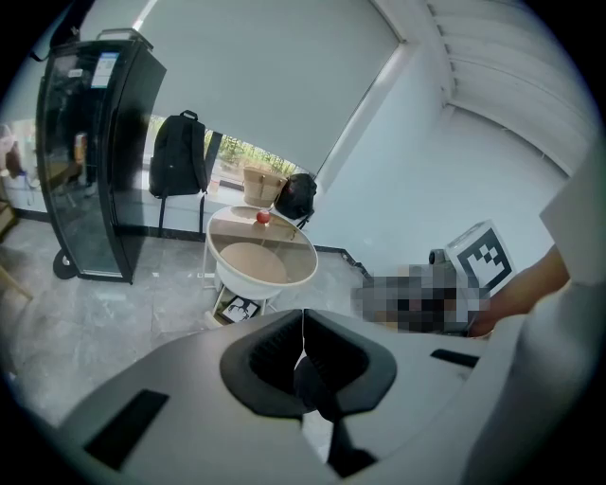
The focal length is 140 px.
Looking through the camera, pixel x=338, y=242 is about 2.06 metres away.
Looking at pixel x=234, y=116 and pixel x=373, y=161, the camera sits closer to pixel x=234, y=116.
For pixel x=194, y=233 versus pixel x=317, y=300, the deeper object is pixel x=317, y=300.
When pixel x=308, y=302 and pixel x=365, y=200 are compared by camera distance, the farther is pixel x=365, y=200.
